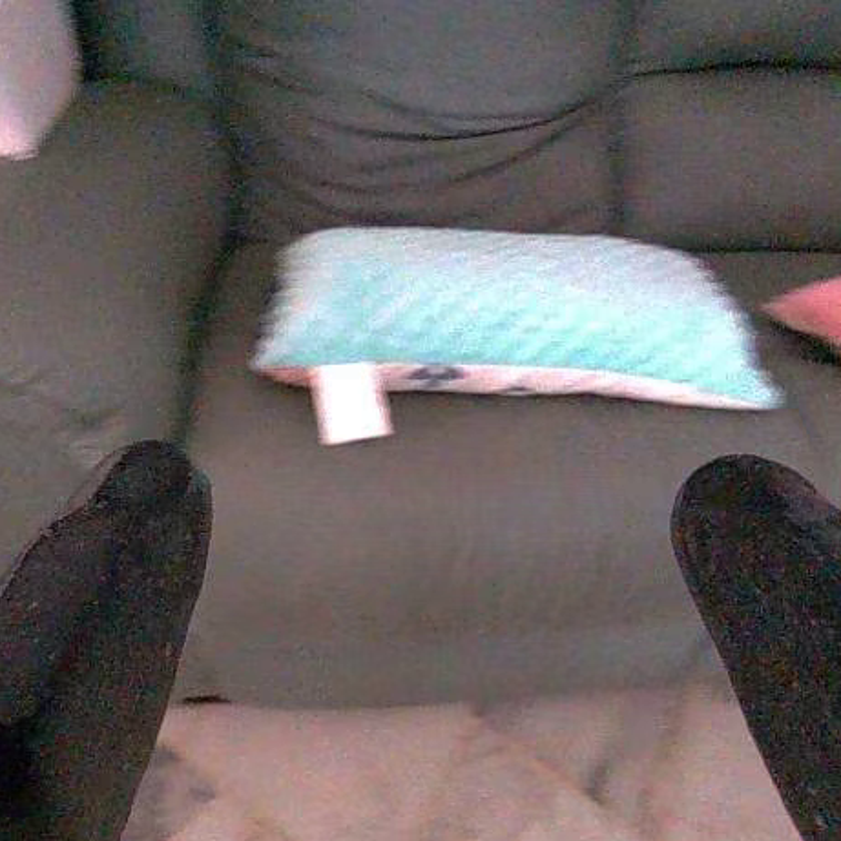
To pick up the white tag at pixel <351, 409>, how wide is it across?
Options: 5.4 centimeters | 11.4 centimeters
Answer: 5.4 centimeters
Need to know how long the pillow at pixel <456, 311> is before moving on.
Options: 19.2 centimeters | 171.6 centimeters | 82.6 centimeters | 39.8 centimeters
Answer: 39.8 centimeters
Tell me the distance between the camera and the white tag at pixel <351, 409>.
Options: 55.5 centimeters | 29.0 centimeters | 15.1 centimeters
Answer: 55.5 centimeters
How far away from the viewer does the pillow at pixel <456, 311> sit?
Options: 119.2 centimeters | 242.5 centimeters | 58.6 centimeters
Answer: 58.6 centimeters
